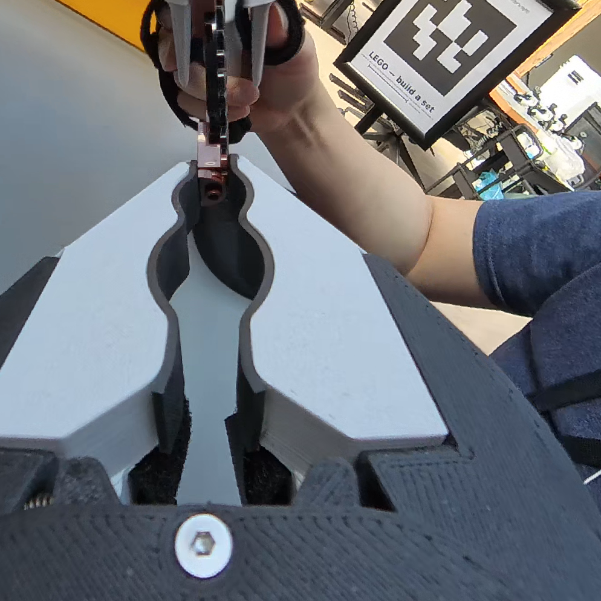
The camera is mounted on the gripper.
> Estimate the true distance between the surface at (485, 69) and the surface at (441, 73).
1: 7 cm
2: 19 cm
3: 11 cm
1: 7 cm
> Where along the depth axis is the surface at (561, 164), counting from the camera?
1: 155 cm
2: 232 cm
3: 347 cm
4: 520 cm
2: 232 cm
> What's the camera's distance to the surface at (557, 118)?
1: 574 cm
2: 262 cm
2: 262 cm
> Depth estimate for the surface at (485, 69), please.
1: 50 cm
2: 82 cm
2: 82 cm
> State how much farther from the camera the surface at (441, 73) is than the surface at (377, 281).
1: 134 cm
2: 75 cm
2: 75 cm
> Range to the surface at (429, 325)?
1: 9 cm
2: 6 cm
1: 9 cm
> How far off is the surface at (155, 561) from whoever took this picture?
1: 2 cm
2: 5 cm
2: 5 cm
